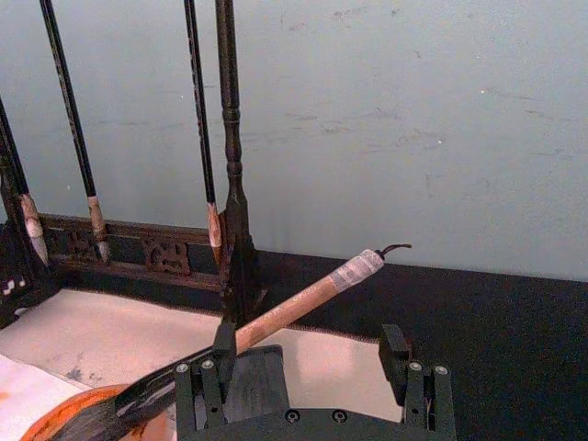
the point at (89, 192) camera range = 0.32 metres
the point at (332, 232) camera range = 0.48 metres
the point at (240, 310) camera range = 0.32 metres
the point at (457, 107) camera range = 0.38 metres
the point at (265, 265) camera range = 0.48 metres
